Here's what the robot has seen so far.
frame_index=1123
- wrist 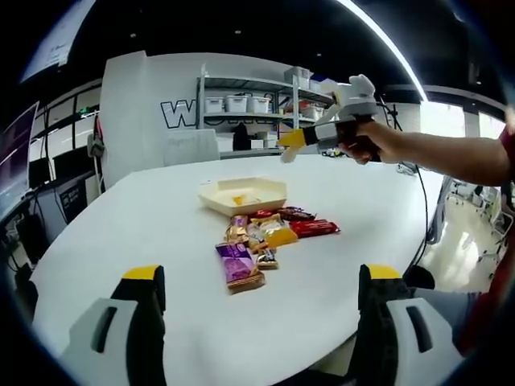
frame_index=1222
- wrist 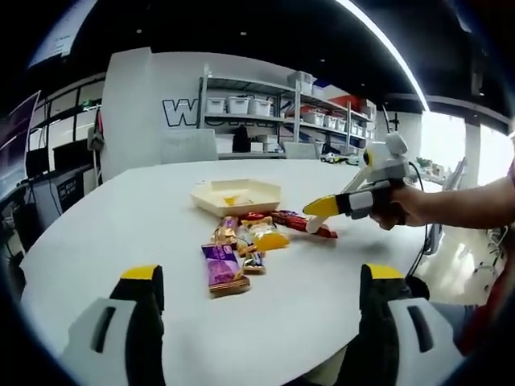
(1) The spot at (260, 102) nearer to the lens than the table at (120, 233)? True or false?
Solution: False
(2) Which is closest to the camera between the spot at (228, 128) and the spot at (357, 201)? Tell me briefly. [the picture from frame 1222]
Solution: Pretty sure it's the spot at (357, 201).
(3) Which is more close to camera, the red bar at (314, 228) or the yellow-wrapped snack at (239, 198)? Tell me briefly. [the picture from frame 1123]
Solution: The nearer one is the red bar.
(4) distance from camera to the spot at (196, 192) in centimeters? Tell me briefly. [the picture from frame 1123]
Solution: Roughly 49.0 cm from the viewpoint.
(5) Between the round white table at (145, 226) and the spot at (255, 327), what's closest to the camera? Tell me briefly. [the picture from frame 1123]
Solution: The spot at (255, 327) is nearer the lens.
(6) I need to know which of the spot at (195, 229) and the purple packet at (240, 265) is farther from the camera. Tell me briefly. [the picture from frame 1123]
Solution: The more distant is the spot at (195, 229).
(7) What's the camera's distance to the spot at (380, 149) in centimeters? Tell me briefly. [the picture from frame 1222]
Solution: Somewhere near 20.4 cm.
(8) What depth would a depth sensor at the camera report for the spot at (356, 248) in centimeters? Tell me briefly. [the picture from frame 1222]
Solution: Maybe 23.1 cm.
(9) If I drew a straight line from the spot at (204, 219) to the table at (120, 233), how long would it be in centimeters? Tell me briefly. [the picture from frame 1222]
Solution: approx 17.1 cm
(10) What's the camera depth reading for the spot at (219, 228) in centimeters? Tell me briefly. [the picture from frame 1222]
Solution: Looks like 25.1 cm.
